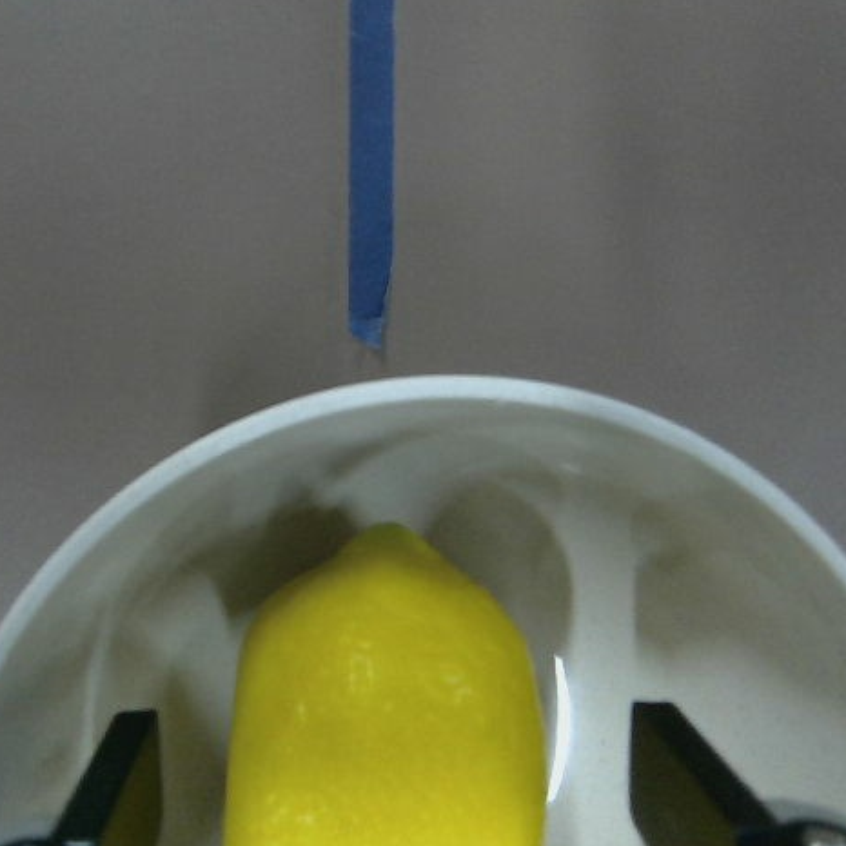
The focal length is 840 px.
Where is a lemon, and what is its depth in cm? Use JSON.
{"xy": [389, 739], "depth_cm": 13.4}
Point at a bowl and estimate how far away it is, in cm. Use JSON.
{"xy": [656, 570], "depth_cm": 16.8}
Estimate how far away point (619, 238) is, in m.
0.19
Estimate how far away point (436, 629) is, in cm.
14.1
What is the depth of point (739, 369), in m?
0.19
